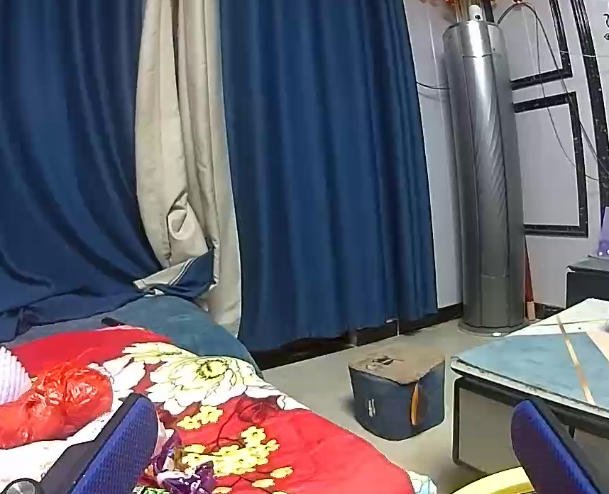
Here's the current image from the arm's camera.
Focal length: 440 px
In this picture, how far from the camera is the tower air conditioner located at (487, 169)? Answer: roughly 2.24 m
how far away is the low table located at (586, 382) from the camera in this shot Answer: roughly 0.67 m
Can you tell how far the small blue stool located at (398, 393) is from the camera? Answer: roughly 1.31 m
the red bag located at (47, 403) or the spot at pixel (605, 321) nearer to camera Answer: the red bag located at (47, 403)
